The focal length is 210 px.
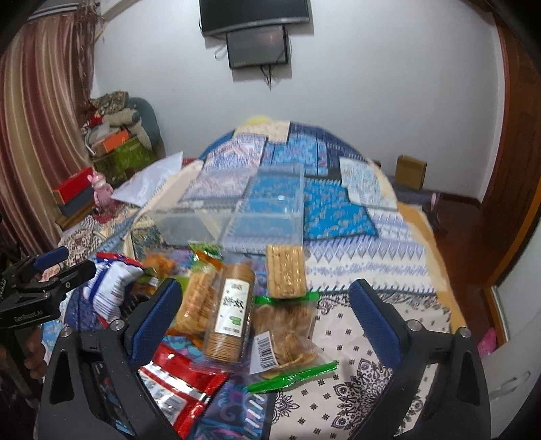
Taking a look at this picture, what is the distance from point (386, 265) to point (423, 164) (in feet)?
3.816

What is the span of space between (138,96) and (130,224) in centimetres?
160.8

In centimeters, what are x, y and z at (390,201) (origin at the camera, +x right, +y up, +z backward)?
(28.3, 5.2, -41.0)

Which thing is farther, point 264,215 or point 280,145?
point 280,145

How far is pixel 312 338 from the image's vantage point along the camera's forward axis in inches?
7.74

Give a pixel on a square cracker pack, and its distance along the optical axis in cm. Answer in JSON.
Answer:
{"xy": [285, 271], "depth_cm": 20.3}

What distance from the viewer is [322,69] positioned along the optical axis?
1055 mm

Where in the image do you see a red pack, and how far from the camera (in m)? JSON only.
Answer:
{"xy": [179, 385], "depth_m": 0.139}

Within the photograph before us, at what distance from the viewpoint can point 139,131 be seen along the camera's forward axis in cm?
136.9

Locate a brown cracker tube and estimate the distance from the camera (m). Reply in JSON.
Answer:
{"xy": [231, 311], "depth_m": 0.190}

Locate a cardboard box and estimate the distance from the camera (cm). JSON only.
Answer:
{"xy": [411, 171], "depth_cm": 105.4}

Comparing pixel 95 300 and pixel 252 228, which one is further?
pixel 252 228

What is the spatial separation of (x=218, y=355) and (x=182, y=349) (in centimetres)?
6.3

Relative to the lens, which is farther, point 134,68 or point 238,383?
point 134,68

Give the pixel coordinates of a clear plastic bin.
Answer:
[232,217]

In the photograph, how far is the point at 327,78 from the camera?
108.6 centimetres

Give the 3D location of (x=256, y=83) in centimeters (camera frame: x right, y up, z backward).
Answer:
(-5.3, 97.4, -120.9)

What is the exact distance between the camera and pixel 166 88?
1.302 metres

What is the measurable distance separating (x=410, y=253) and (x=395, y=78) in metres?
1.395

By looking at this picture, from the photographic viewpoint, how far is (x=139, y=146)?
1418 mm

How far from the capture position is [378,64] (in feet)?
3.003

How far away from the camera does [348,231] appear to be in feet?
1.072
